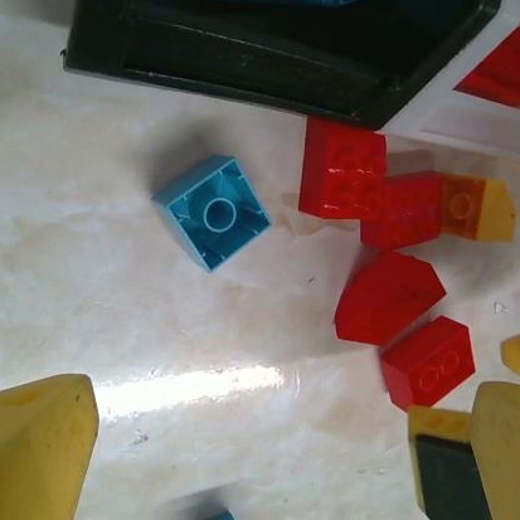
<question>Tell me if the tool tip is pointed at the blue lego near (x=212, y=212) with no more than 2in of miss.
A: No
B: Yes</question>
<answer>B</answer>
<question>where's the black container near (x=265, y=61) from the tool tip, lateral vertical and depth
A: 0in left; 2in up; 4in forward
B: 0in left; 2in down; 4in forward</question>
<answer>A</answer>
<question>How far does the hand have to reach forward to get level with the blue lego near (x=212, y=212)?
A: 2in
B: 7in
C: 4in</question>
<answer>C</answer>
